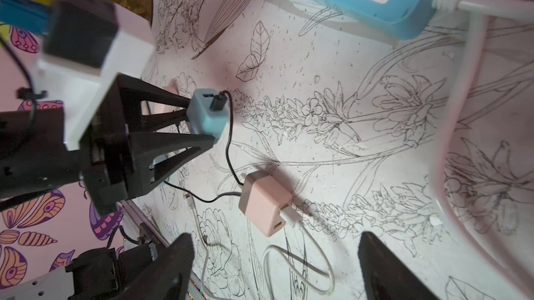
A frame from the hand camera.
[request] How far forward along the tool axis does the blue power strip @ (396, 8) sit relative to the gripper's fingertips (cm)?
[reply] Approx. 6.2 cm.
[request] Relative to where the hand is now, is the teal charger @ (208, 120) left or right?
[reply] Confirmed: left.
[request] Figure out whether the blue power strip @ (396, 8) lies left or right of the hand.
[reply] Right, no doubt.
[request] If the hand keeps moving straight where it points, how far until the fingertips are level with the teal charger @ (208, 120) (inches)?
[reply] 4.7 in in the pointing direction.
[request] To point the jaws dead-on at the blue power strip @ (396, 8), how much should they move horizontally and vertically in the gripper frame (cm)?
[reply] You'd move 6.2 cm right and 9.0 cm up.
